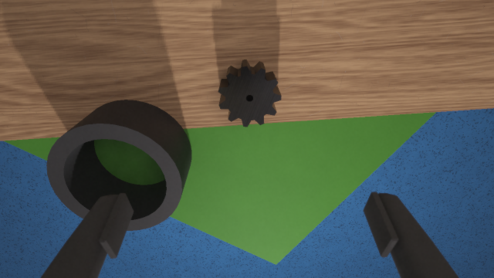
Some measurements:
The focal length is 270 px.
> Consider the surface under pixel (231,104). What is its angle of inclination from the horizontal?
0°
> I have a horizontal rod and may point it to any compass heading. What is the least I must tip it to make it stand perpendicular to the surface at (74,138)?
90°
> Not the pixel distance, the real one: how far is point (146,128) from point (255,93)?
3.3 inches
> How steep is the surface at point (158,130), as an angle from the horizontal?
90°
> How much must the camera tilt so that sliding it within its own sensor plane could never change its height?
28°
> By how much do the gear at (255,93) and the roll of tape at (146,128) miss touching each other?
1.8 inches
